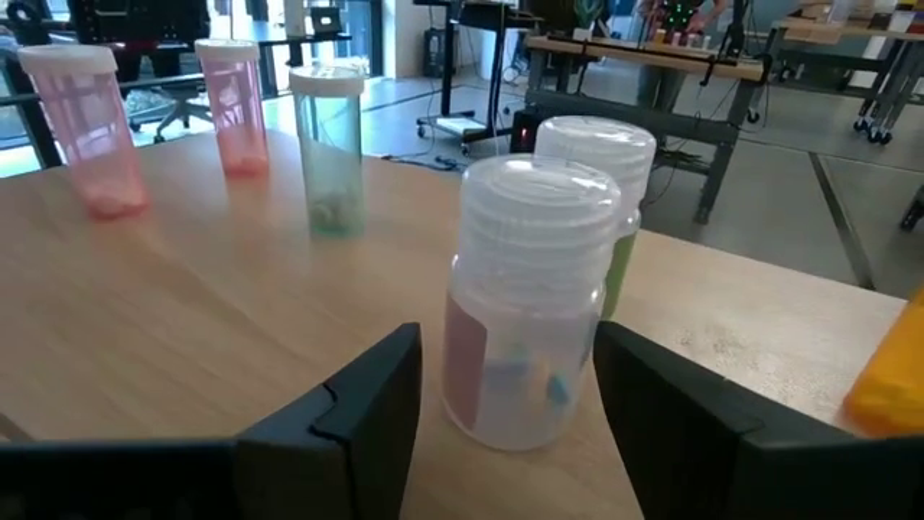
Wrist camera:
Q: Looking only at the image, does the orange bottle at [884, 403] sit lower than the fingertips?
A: Yes
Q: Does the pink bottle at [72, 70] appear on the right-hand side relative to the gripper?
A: No
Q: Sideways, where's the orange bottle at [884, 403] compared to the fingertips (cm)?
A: 9.5cm right
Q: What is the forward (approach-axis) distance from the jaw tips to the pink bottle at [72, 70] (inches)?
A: 3.1in
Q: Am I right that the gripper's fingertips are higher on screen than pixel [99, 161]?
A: No
